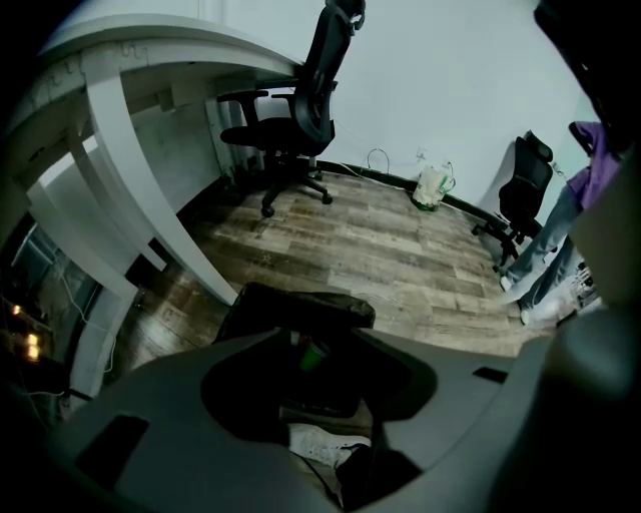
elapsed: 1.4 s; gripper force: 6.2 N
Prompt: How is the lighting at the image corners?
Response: The corners are very dark, with heavy black vignetting.

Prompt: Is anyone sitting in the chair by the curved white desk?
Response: No, that chair is empty.

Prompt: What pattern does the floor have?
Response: Wood-grain planks

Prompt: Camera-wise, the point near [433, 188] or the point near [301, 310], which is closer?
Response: The point near [301, 310] is nearer.

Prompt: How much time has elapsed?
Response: 1.4 s

